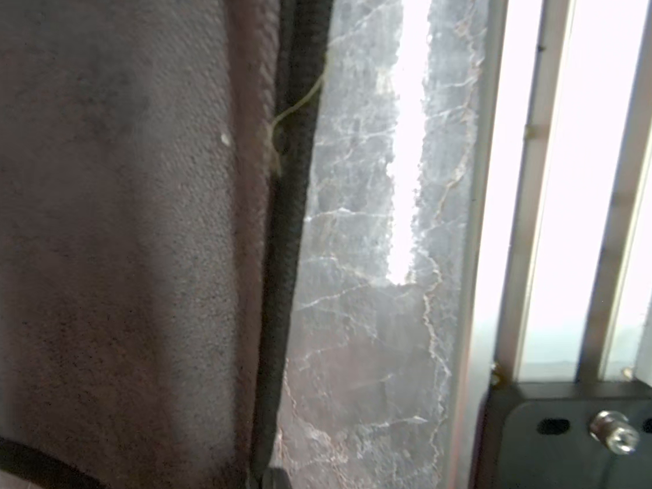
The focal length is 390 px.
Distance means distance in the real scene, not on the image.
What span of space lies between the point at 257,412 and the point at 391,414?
1.92 inches

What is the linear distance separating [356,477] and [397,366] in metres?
0.04

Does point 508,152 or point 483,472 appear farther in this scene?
point 483,472

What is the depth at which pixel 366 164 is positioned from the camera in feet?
0.41

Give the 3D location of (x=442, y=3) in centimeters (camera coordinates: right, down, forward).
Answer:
(3.1, -6.2, 11.8)

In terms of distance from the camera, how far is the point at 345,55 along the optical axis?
11.6 centimetres

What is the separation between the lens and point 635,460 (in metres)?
0.15

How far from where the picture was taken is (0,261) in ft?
0.36

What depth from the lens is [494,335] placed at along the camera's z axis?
14.3cm

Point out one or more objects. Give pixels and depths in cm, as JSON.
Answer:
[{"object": "dishcloth", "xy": [7, 191], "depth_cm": 10.5}]

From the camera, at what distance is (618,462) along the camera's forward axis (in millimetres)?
151

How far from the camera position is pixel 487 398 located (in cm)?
14.8

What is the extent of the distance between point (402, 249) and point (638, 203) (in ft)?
0.23

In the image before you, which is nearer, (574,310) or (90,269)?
(90,269)

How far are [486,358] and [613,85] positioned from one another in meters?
0.09

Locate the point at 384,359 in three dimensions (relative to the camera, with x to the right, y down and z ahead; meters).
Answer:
(0.019, 0.037, 0.139)

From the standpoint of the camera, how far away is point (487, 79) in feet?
0.41
